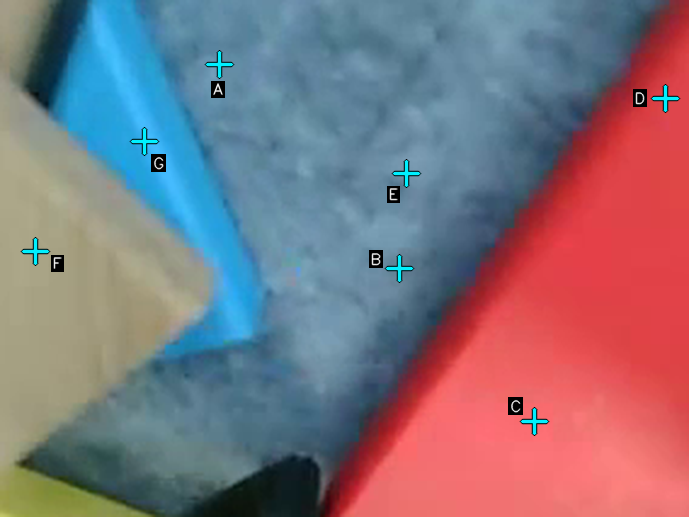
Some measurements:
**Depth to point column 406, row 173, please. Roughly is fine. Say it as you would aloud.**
Eleven centimetres

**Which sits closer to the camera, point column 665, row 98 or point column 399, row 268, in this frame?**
Point column 665, row 98

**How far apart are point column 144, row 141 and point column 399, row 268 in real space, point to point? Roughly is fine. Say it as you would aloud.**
Three centimetres

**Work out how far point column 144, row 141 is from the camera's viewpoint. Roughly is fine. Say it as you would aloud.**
Ten centimetres

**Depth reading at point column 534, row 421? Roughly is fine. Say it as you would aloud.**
Eleven centimetres

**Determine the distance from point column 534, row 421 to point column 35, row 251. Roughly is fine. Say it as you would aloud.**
Five centimetres

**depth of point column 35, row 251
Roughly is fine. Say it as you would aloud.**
Ten centimetres

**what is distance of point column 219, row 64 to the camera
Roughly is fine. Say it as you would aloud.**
Ten centimetres

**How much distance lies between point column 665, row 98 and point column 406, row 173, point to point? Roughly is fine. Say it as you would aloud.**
Three centimetres

